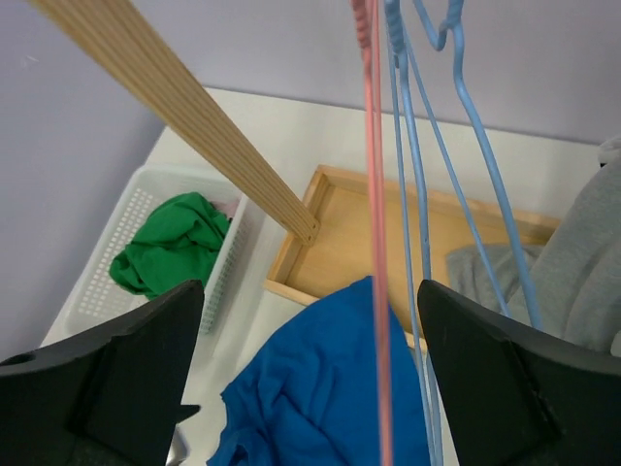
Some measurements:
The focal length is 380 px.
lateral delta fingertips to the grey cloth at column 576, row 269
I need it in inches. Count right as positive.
10.8

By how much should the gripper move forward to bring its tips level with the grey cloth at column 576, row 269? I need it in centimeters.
14.4

